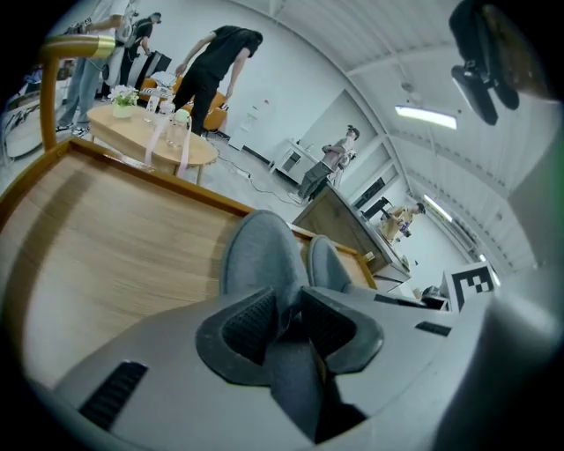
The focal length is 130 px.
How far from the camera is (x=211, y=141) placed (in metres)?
1.927

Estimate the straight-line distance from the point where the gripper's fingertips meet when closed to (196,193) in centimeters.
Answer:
14.8

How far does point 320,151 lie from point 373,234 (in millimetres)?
3304

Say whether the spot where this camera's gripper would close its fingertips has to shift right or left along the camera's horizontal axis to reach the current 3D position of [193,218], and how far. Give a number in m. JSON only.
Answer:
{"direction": "left", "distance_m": 0.109}

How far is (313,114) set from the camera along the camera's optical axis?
2.341 meters

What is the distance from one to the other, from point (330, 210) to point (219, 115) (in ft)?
9.177

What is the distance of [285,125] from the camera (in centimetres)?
244.9

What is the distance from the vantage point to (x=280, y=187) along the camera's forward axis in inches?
96.30

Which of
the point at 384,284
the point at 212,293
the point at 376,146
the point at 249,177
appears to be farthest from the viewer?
the point at 376,146

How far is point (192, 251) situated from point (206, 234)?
2.5cm

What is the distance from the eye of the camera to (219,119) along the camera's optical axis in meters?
2.031

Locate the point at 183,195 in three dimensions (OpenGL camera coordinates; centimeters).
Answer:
(-12.0, 3.4, -13.3)

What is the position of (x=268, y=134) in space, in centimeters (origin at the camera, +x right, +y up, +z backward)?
(-36.1, 192.3, -253.0)

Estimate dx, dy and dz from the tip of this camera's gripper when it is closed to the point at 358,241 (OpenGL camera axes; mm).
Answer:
(242, -8, -311)

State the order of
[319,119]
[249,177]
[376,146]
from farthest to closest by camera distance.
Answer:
[376,146]
[319,119]
[249,177]

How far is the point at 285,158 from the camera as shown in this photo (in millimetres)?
2525

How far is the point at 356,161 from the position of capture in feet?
10.481

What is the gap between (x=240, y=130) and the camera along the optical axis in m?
2.159

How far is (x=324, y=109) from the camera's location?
7.504 feet

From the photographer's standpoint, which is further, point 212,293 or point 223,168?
point 223,168

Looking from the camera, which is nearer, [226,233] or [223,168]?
[226,233]

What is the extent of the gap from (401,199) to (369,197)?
154.8 cm

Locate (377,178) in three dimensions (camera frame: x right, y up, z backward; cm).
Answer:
(290.5, 143.9, -359.2)

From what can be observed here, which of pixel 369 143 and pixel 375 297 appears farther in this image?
pixel 369 143

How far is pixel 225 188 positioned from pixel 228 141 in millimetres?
1786

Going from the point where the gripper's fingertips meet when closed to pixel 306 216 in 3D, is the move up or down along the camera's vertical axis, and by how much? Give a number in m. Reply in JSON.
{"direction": "up", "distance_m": 0.095}

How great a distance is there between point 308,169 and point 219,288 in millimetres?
3001
